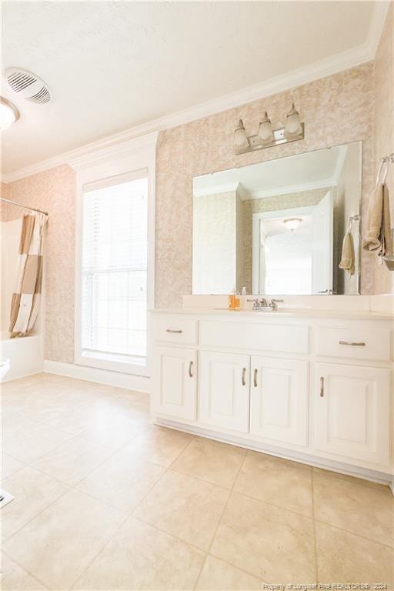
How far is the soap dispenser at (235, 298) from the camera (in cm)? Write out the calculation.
Endpoints: (234, 286), (234, 310)
True size ~ 18.4 cm
Size in pixels = 310 - 286 = 24 px
Focal length ~ 260 px
Depth = focal length * true size / size in pixels = 260 * 18.4 / 24 = 199.3 cm
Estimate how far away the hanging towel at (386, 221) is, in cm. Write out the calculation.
Endpoints: (384, 184), (388, 257)
True size ~ 38.3 cm
Size in pixels = sqrt((388 - 384)**2 + (257 - 184)**2) = 73 px
Depth = focal length * true size / size in pixels = 260 * 38.3 / 73 = 136.4 cm
